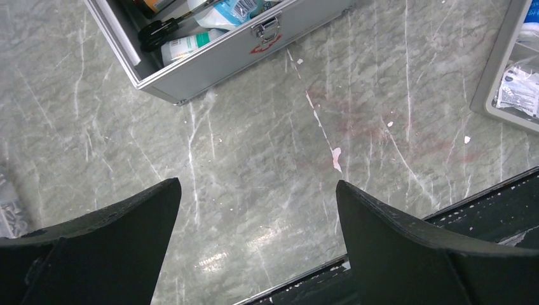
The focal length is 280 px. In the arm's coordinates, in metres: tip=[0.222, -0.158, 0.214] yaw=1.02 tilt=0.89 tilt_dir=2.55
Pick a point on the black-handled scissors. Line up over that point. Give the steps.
Black-handled scissors: pixel (154, 33)
Spot straight below the gripper: (255, 168)
Gap right in the image ≈ -0.119 m
Gap up in the image ≈ 0.156 m
Image right, in the arm's axes = (cos(yaw), sin(yaw)) = (cos(1.02), sin(1.02)) = (0.523, 0.852)
Image up, in the arm's axes = (-sin(yaw), cos(yaw)) = (-0.852, 0.523)
Move = gap right × image right + gap up × image up = -0.119 × (0.523, 0.852) + 0.156 × (-0.852, 0.523) = (-0.195, -0.020) m
New position = tip + move = (0.222, -0.158) + (-0.195, -0.020) = (0.027, -0.178) m
Length of the move = √((-0.195)² + (-0.020)²) = 0.196 m
Already lined up (within 0.02 m)? 0.196 ≥ 0.02, so no
